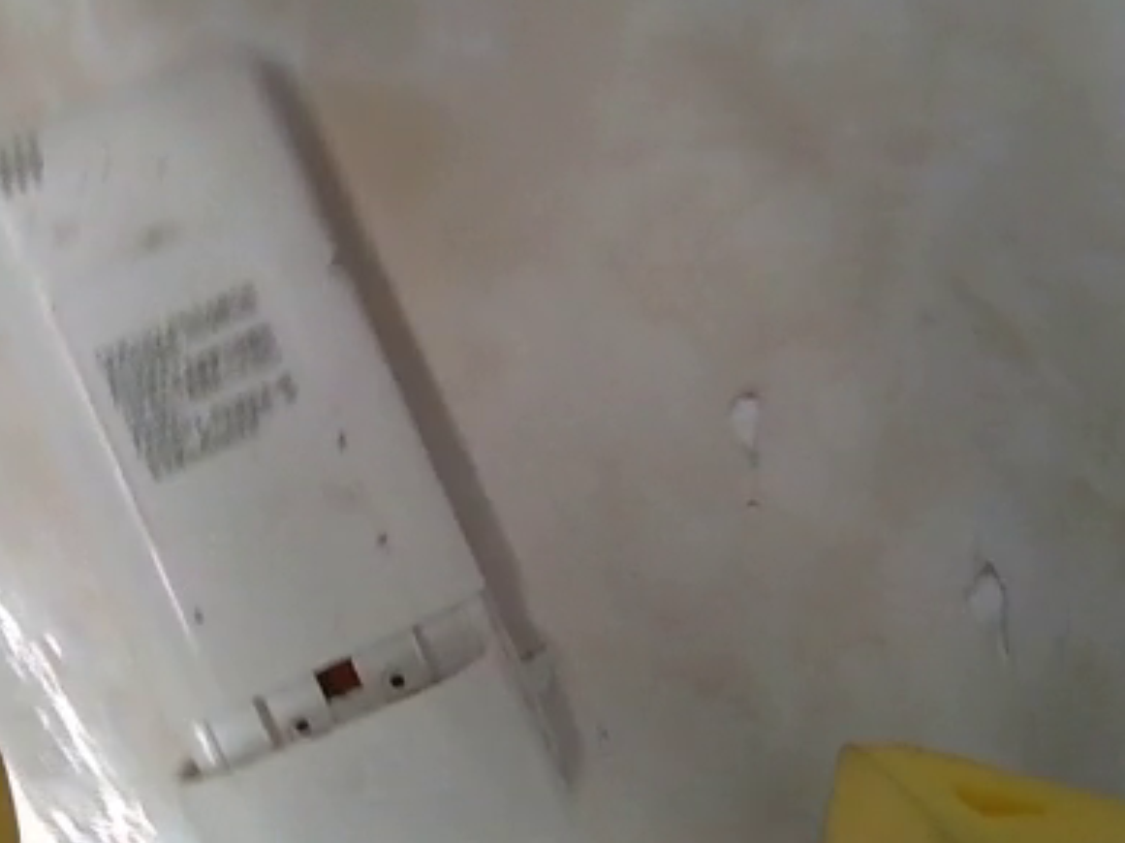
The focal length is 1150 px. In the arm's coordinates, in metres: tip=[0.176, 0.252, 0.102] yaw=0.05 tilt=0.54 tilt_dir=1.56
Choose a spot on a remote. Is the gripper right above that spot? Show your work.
Remote: at (236, 388)
Spot straight below the gripper: (400, 653)
Error right in the picture ≈ -0.024 m
Error up in the picture ≈ 0.040 m
Picture right, in the arm's axes = (cos(yaw), sin(yaw)) = (cos(0.05), sin(0.05)) = (0.999, 0.050)
Picture up, in the arm's axes = (-sin(yaw), cos(yaw)) = (-0.050, 0.999)
Move = error right × picture right + error up × picture up = -0.024 × (0.999, 0.050) + 0.040 × (-0.050, 0.999) = (-0.026, 0.039) m
Goal = tip + move = (0.176, 0.252) + (-0.026, 0.039) = (0.150, 0.291) m
Length of the move = √((-0.026)² + 0.039²) = 0.047 m
Lined up (within 0.02 m)? 0.047 ≥ 0.02, so no
